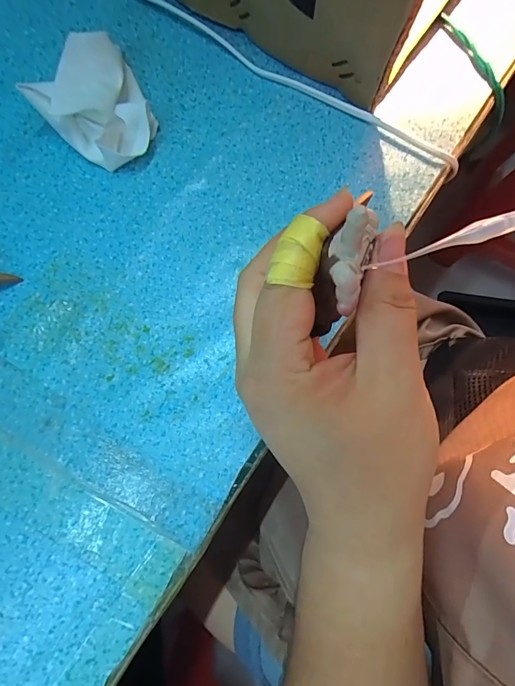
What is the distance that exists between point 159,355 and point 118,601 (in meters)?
0.135

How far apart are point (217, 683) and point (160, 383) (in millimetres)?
731

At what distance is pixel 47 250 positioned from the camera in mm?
239

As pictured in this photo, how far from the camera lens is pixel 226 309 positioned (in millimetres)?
232

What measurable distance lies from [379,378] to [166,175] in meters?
0.203

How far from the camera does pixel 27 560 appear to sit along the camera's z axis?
0.669 ft

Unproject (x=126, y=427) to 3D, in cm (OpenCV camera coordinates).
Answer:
(-7.7, 4.9, 21.7)

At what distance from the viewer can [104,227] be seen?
24.2 centimetres

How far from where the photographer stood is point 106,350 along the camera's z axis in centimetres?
22.7

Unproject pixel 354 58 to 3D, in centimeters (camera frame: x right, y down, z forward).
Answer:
(6.0, -17.7, 23.0)

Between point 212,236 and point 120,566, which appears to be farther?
point 212,236

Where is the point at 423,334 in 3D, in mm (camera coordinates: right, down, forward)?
(161, -8, 360)

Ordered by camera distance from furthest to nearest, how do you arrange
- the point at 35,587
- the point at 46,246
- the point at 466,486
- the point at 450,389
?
1. the point at 450,389
2. the point at 46,246
3. the point at 35,587
4. the point at 466,486

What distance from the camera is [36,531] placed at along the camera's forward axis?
0.680 feet

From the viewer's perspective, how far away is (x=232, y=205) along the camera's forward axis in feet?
0.806

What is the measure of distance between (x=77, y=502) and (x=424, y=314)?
0.332 metres

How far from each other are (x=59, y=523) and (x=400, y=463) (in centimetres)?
19.0

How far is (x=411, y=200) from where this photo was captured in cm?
24.7

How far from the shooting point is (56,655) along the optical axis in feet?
0.641

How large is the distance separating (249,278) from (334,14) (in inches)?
7.16

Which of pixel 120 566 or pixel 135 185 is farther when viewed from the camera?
pixel 135 185

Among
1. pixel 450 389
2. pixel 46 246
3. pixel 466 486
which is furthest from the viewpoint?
pixel 450 389

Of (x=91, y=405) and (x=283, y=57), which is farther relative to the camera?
(x=283, y=57)
